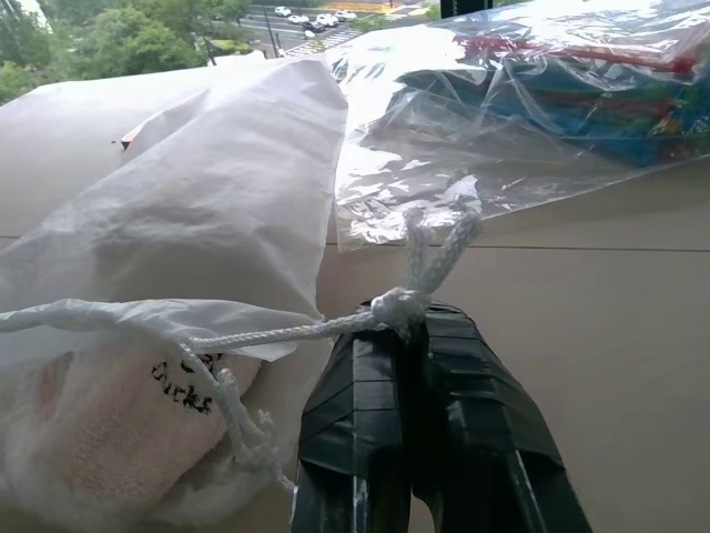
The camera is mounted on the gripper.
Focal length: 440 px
Quick sanity check: point [281, 209] more than 8 cm out from the camera?
[a] No
[b] Yes
Answer: [b]
Quick sanity check: point [163, 375] more than 11 cm out from the camera?
[a] No
[b] Yes
Answer: [b]
Quick sanity check: the off-white towel @ [94, 433] more than 30 cm out from the camera?
[a] Yes
[b] No
Answer: [b]
Quick sanity check: point [80, 204] more than 9.2 cm out from the camera?
[a] Yes
[b] No
Answer: [a]
